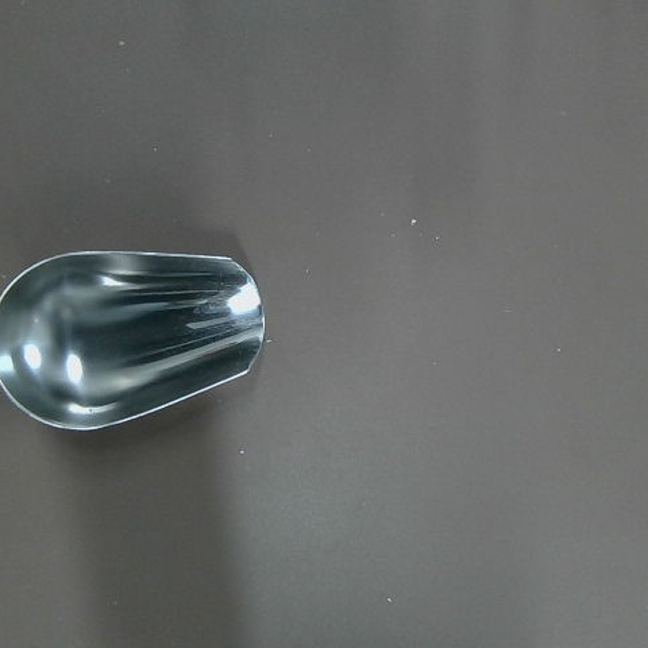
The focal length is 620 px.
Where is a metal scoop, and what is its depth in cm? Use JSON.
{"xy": [104, 338], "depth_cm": 34.7}
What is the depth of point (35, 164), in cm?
36.9
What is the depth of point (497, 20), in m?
0.364
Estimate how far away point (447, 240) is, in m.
0.376
